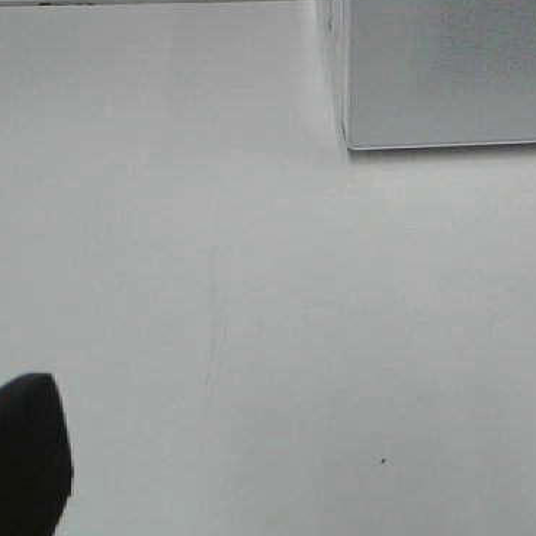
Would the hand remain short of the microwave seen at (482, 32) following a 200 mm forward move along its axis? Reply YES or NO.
YES

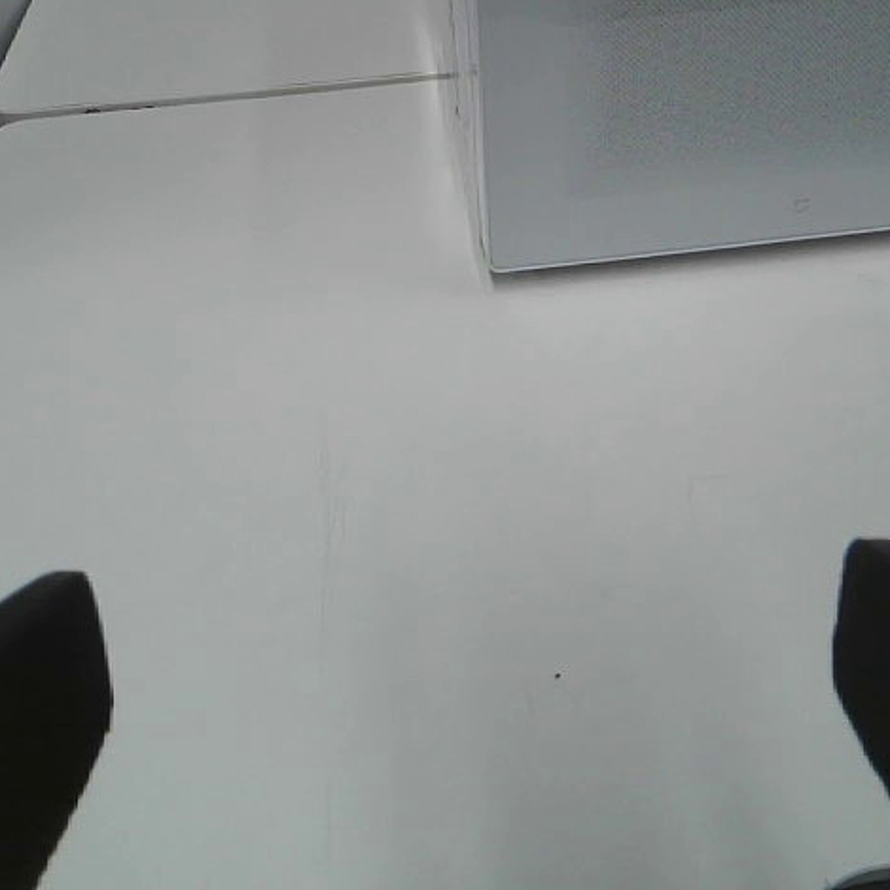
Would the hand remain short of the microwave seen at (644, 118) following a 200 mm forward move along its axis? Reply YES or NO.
YES

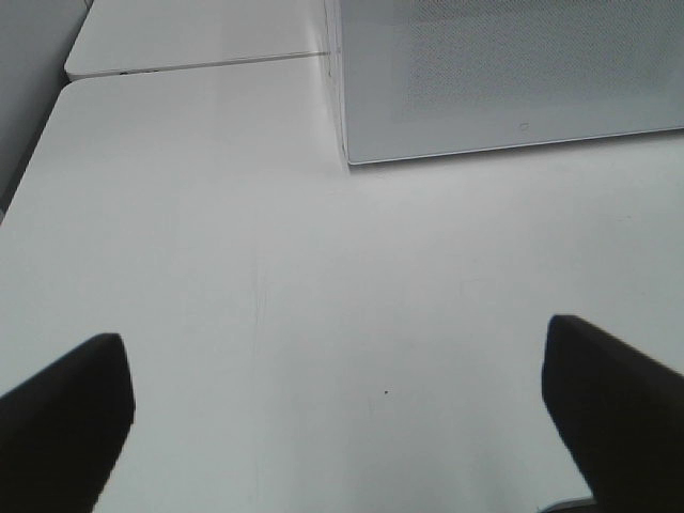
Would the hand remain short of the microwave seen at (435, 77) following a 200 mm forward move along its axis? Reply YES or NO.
YES

